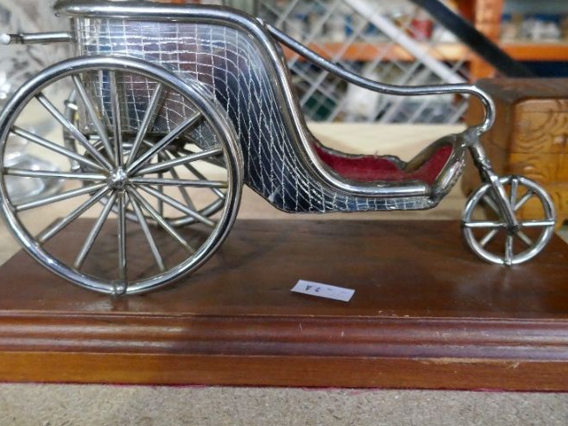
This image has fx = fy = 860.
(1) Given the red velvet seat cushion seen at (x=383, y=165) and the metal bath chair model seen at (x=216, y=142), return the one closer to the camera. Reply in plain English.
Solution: Looking at the red velvet seat cushion seen at (x=383, y=165) and the metal bath chair model seen at (x=216, y=142), the camera sits closer to the metal bath chair model.
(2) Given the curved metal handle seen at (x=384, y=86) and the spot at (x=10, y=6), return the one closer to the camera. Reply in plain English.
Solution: Looking at the curved metal handle seen at (x=384, y=86) and the spot at (x=10, y=6), the camera sits closer to the curved metal handle seen at (x=384, y=86).
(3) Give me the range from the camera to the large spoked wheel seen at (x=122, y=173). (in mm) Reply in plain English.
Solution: The large spoked wheel seen at (x=122, y=173) lies at roughly 367 mm from the camera.
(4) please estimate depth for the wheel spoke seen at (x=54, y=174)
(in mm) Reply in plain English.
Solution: Seen from the camera, the wheel spoke seen at (x=54, y=174) lies at a depth of 373 mm.
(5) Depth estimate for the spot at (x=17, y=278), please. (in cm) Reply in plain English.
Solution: Along the camera's viewing axis, the spot at (x=17, y=278) is 38.8 cm out.
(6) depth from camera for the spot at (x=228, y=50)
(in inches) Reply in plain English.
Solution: The spot at (x=228, y=50) is at a depth of 14.4 in.
